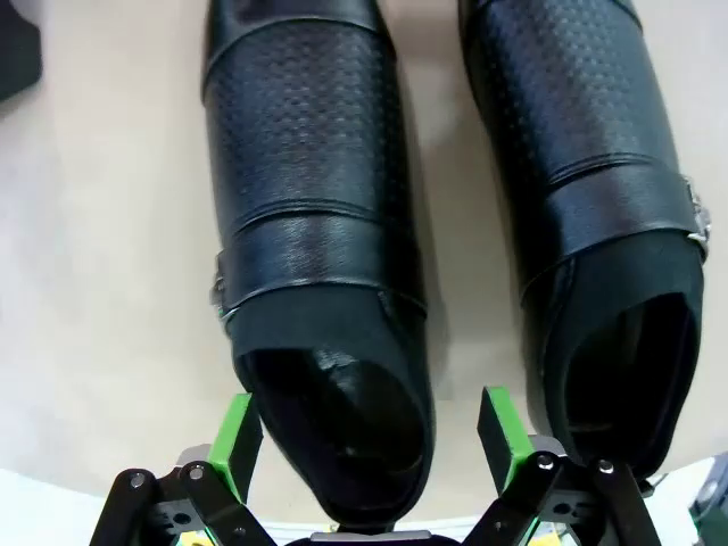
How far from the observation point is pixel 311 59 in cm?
12.7

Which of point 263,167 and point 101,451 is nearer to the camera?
point 263,167

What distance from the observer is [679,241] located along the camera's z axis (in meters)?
0.10

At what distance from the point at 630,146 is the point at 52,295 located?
1.126ft

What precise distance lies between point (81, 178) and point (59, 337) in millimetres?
136

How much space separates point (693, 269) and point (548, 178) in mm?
57

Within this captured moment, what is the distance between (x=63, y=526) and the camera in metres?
0.72

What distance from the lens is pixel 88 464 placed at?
1.075ft

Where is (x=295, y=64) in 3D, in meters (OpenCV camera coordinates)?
(-0.023, -0.074, 0.127)

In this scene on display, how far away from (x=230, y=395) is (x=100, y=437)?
6.74 inches

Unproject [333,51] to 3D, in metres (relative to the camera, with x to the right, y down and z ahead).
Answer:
(-0.011, -0.080, 0.129)

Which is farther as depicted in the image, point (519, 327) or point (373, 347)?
point (519, 327)

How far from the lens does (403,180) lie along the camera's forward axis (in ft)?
0.45

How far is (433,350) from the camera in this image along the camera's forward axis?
0.23 meters

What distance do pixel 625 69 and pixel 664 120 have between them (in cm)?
2.4

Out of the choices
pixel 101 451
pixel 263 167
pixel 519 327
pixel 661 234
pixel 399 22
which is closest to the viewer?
pixel 661 234

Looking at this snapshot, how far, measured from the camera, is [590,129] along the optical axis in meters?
0.10

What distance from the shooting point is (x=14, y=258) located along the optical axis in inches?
9.22

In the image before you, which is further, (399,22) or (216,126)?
(399,22)

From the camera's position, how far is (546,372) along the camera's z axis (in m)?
0.13

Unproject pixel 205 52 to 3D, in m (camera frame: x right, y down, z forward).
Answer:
(-0.064, -0.092, 0.141)

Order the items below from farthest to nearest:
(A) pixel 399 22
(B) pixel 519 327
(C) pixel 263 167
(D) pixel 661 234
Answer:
1. (B) pixel 519 327
2. (A) pixel 399 22
3. (C) pixel 263 167
4. (D) pixel 661 234

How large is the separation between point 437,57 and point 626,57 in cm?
8.5
